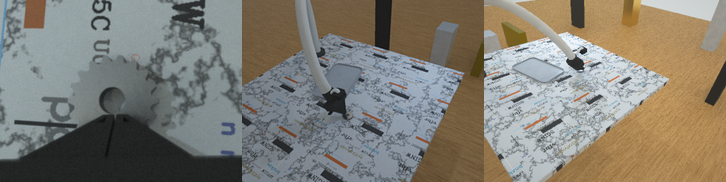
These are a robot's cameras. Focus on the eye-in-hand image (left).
The camera depth at the point at (232, 82) is 12.0 cm.
The point at (196, 84) lies at roughly 12.3 cm from the camera.
From the viewpoint of this photo, the gear at pixel (109, 80) is 12.3 cm away.
The direct distance between the gear at pixel (109, 80) and the point at (196, 84) works out to 4.3 cm.
The depth of the point at (56, 28) is 14.0 cm.
